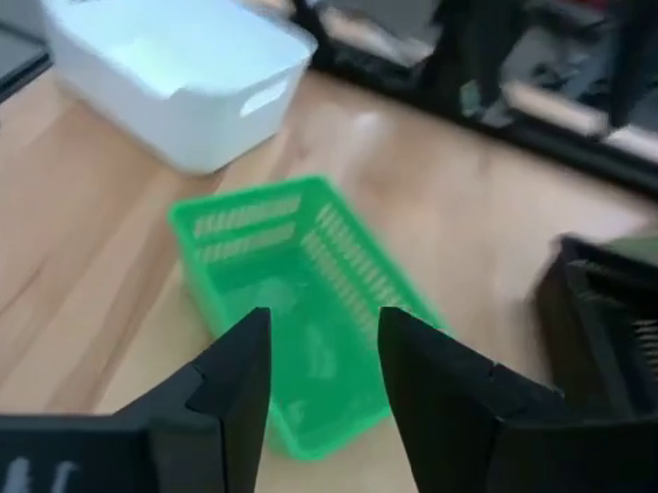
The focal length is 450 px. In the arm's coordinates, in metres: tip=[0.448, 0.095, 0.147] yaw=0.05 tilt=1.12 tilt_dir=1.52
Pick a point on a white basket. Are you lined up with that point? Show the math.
White basket: pixel (187, 67)
Going straight down, the gripper lands at: (240, 487)
Error right in the image ≈ -0.075 m
Error up in the image ≈ 0.323 m
Image right, in the arm's axes = (cos(yaw), sin(yaw)) = (cos(0.05), sin(0.05)) = (0.999, 0.050)
Image up, in the arm's axes = (-sin(yaw), cos(yaw)) = (-0.050, 0.999)
Move = error right × image right + error up × image up = -0.075 × (0.999, 0.050) + 0.323 × (-0.050, 0.999) = (-0.091, 0.319) m
Target = tip + move = (0.448, 0.095) + (-0.091, 0.319) = (0.357, 0.414) m
Distance to move = √((-0.091)² + 0.319²) = 0.332 m
Lined up (within 0.02 m)? 0.332 ≥ 0.02, so no
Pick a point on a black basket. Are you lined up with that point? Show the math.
Black basket: pixel (628, 329)
Going straight down, the gripper lands at: (240, 487)
Error right in the image ≈ 0.293 m
Error up in the image ≈ 0.129 m
Image right, in the arm's axes = (cos(yaw), sin(yaw)) = (cos(0.05), sin(0.05)) = (0.999, 0.050)
Image up, in the arm's axes = (-sin(yaw), cos(yaw)) = (-0.050, 0.999)
Move = error right × image right + error up × image up = 0.293 × (0.999, 0.050) + 0.129 × (-0.050, 0.999) = (0.286, 0.144) m
Target = tip + move = (0.448, 0.095) + (0.286, 0.144) = (0.734, 0.239) m
Distance to move = √(0.286² + 0.144²) = 0.320 m
Lined up (within 0.02 m)? 0.320 ≥ 0.02, so no
